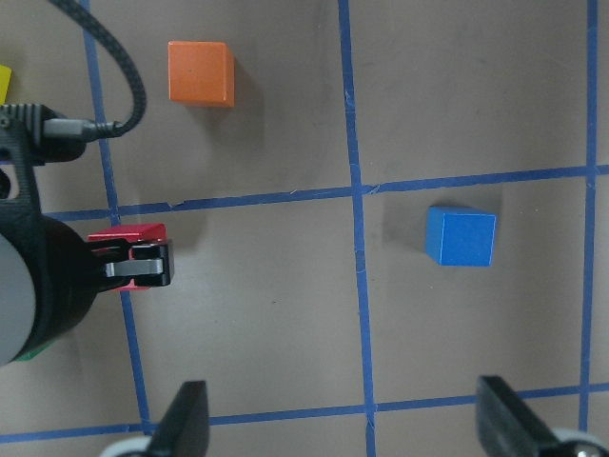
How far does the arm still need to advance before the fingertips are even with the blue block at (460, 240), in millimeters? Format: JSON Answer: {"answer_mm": 247}
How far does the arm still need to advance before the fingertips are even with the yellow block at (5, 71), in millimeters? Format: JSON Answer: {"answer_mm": 271}
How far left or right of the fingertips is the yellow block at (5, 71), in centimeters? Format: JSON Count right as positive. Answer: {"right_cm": -29.5}
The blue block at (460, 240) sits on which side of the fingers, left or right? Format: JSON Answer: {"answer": "right"}
